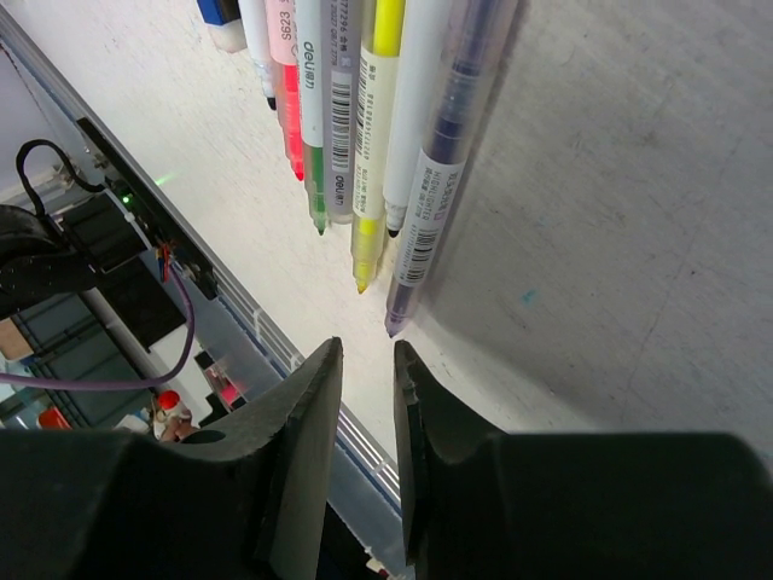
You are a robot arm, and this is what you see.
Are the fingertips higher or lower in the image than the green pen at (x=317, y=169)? Lower
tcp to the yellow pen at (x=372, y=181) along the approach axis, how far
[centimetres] 1.6 centimetres
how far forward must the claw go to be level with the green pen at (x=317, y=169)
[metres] 0.034 metres
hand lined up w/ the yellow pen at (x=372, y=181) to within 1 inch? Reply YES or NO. NO
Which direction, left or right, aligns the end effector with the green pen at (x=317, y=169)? Left
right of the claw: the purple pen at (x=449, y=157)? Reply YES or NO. YES
